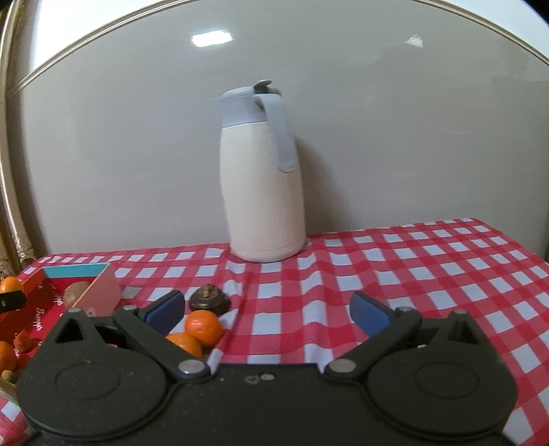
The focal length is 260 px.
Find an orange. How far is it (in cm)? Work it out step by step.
Pixel: (202, 324)
Edges: (188, 314), (220, 339)
Size in pixels = √((220 - 188)² + (339 - 314)²) = 41 px
Real size ≈ 3.8 cm
Distance = focal length × real size / size in pixels = 260 × 3.8 / 41 = 24.1 cm
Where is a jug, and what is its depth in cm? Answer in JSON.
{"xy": [260, 175], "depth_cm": 33.4}
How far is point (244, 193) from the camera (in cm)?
34.6
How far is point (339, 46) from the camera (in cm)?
37.0
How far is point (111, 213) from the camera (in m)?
0.503
